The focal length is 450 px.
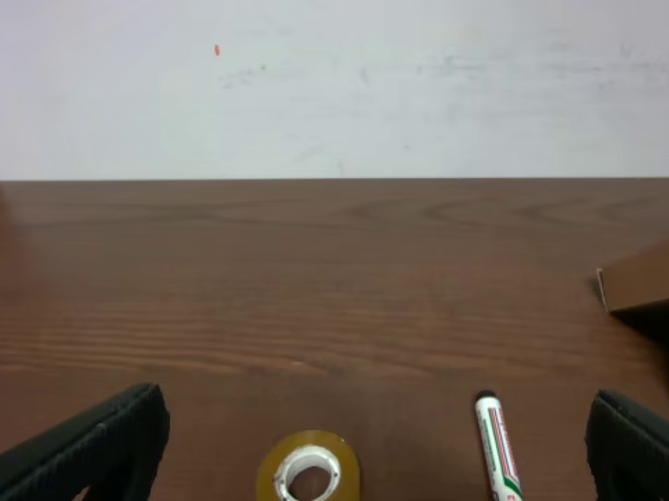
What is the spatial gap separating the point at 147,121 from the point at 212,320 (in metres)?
0.334

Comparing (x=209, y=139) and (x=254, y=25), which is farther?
(x=209, y=139)

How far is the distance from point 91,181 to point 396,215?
0.435 metres

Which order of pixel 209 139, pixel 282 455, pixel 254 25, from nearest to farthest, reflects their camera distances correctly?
1. pixel 282 455
2. pixel 254 25
3. pixel 209 139

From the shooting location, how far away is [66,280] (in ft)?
1.478

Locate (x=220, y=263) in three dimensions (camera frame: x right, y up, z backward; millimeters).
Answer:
(-111, -13, -458)

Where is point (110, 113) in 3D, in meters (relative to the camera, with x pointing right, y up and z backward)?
(-0.280, 0.173, -0.593)

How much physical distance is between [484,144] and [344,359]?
0.354 meters

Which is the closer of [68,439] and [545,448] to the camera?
[68,439]

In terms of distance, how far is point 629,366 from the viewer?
0.304m

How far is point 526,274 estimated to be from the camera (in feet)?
1.333

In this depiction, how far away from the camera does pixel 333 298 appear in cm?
39.7

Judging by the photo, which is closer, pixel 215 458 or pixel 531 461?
pixel 531 461

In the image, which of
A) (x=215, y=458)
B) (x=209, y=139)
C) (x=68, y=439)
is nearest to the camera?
(x=68, y=439)

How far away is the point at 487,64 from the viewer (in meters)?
0.501

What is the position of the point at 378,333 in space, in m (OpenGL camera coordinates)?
(0.035, -0.065, -0.356)

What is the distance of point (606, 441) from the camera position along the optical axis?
0.268ft

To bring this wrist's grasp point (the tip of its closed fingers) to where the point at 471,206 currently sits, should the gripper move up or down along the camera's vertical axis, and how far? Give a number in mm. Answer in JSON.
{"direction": "up", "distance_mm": 86}

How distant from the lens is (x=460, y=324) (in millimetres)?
356

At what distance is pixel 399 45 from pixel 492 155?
17.8cm

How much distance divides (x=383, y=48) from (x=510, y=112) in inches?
6.64

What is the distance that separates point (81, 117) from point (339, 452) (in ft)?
1.821

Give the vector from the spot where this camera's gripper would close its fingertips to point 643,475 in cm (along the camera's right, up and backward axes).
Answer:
(4.4, -0.4, 2.4)

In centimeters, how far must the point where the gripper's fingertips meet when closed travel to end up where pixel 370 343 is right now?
25.6

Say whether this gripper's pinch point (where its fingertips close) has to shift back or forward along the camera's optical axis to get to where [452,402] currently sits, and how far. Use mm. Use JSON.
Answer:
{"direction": "forward", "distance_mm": 198}

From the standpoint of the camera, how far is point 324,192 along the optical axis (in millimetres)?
584

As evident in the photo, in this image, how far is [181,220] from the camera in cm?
54.1
